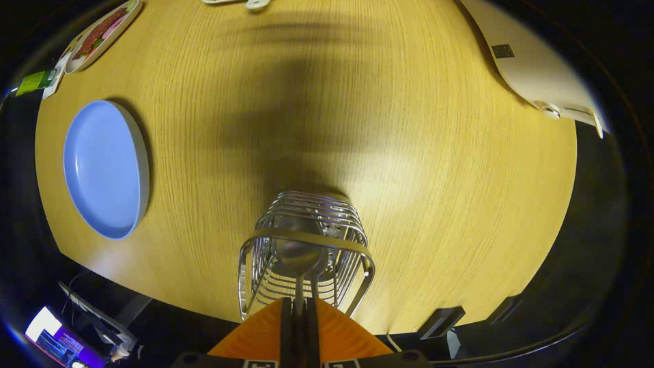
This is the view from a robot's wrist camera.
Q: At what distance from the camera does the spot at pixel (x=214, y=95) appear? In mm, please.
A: roughly 179mm
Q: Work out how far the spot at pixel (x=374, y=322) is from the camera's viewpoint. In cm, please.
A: roughly 26.2cm
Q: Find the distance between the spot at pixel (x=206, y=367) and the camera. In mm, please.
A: roughly 42mm
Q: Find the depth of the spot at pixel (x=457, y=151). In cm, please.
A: roughly 18.9cm
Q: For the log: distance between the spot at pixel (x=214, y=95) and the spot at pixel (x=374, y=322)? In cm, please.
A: roughly 38.2cm
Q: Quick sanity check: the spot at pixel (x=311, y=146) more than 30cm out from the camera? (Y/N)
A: N
